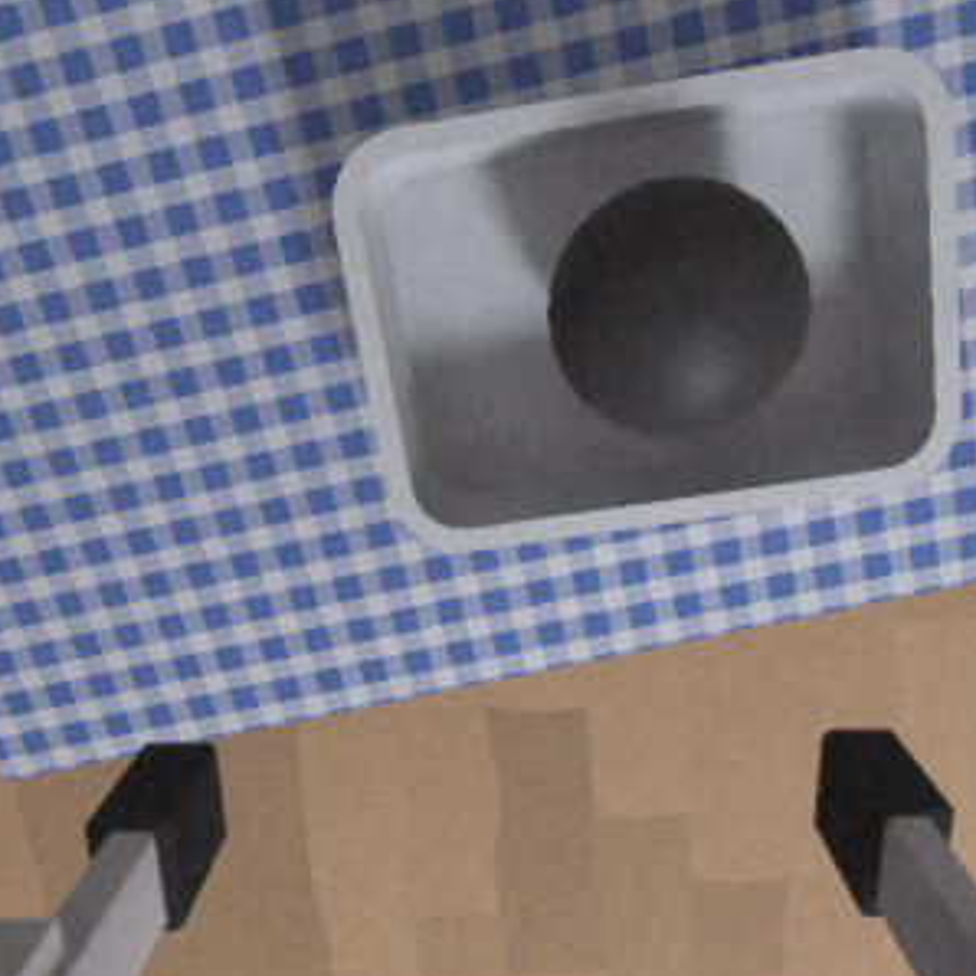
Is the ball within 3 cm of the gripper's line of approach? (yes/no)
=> No.
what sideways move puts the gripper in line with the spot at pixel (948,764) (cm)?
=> 14.5 cm to the right.
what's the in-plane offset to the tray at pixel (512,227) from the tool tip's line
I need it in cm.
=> 0.1 cm to the left, then 7.8 cm up.
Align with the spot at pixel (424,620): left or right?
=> Left.
